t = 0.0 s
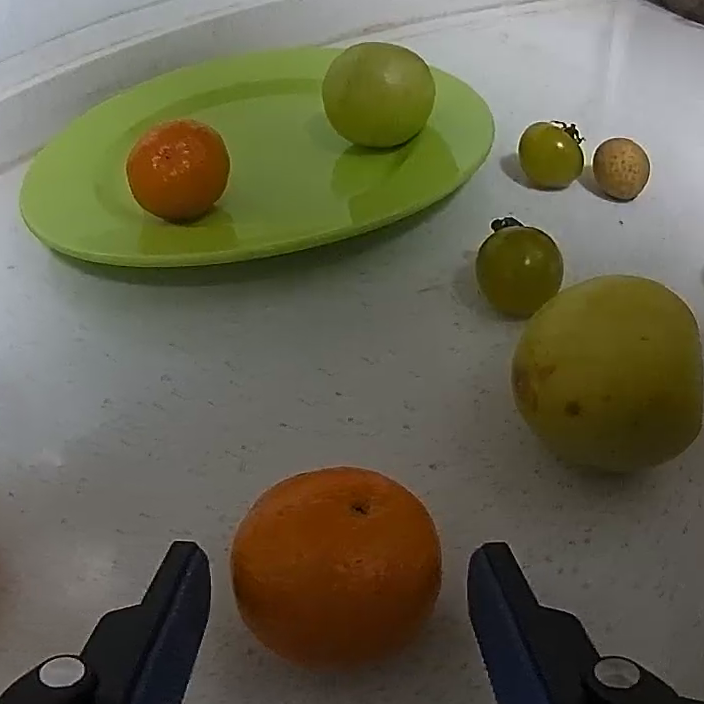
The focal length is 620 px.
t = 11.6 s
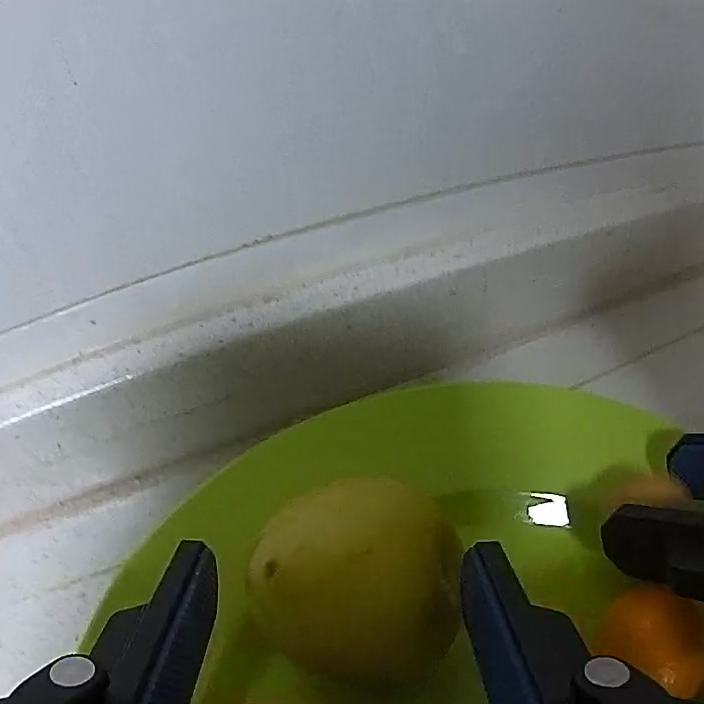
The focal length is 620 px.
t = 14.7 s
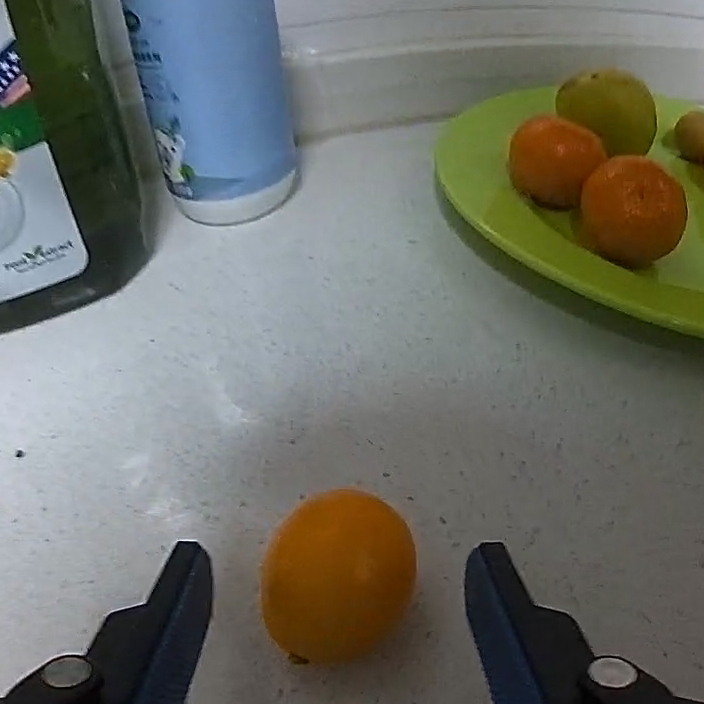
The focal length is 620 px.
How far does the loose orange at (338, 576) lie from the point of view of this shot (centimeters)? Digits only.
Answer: 11.6
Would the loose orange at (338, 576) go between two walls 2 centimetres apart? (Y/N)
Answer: N.
